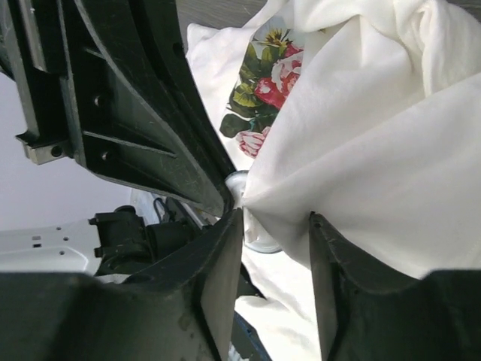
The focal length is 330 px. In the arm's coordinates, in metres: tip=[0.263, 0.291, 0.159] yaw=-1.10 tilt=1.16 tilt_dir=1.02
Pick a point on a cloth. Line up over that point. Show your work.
Cloth: pixel (428, 143)
Where the gripper would land: (274, 218)
Gap right in the image: about 0.045 m
Gap up in the image: about 0.034 m
Image right, in the arm's axes = (cos(yaw), sin(yaw)) = (cos(-1.10), sin(-1.10)) = (0.454, -0.891)
Image up, in the arm's axes = (-sin(yaw), cos(yaw)) = (0.891, 0.454)
Move = gap right * image right + gap up * image up = 0.045 * (0.454, -0.891) + 0.034 * (0.891, 0.454) = (0.051, -0.025) m
Goal = tip + move = (0.263, 0.291) + (0.051, -0.025) = (0.314, 0.266) m
Length of the move = sqrt(0.051^2 + (-0.025)^2) = 0.057 m
Already lined up (within 0.02 m)? 0.057 >= 0.02, so no
